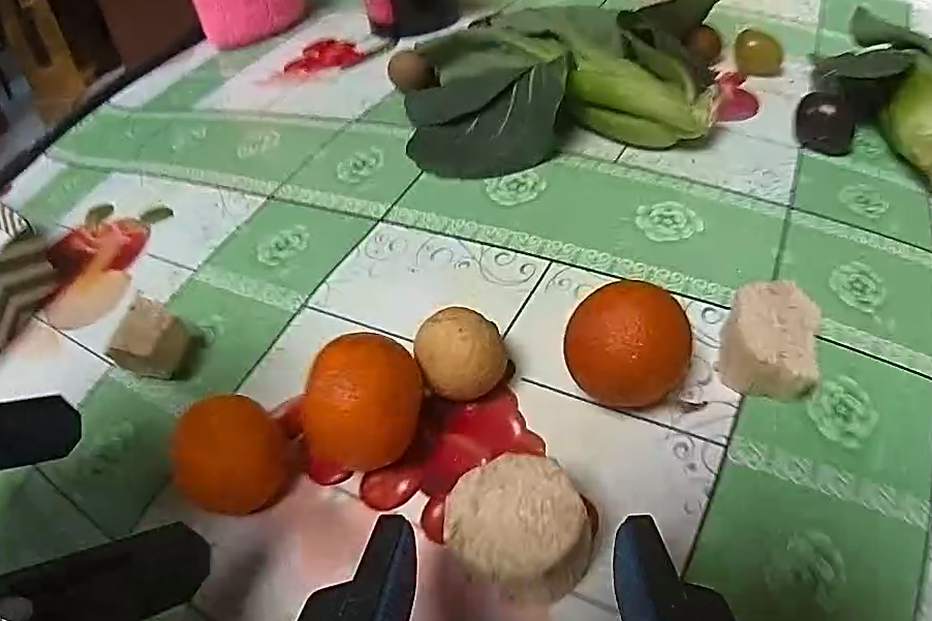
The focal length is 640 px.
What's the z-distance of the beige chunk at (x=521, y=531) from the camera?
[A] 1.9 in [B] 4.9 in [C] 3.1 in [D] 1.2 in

B

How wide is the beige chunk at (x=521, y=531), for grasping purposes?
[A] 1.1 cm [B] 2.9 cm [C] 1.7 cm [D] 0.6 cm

B

